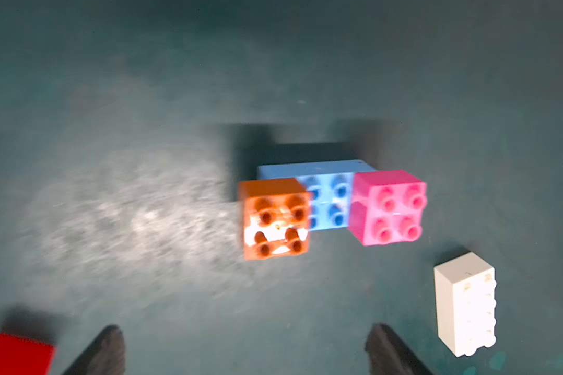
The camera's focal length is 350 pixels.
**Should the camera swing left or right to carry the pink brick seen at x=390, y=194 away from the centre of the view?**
left

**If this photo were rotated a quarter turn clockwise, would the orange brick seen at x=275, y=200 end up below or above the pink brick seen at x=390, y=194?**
above

